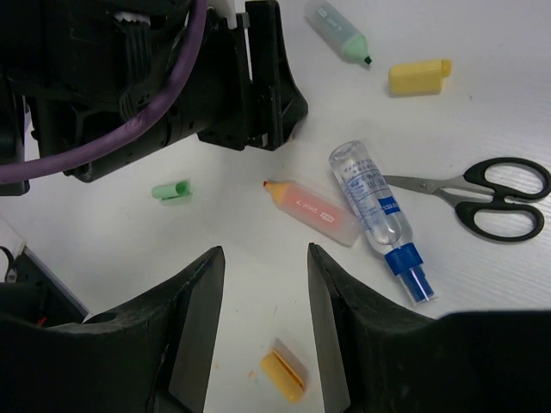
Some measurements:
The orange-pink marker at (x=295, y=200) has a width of 3 cm.
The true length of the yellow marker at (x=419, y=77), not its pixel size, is 4 cm.
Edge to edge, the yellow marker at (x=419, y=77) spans 2 cm.
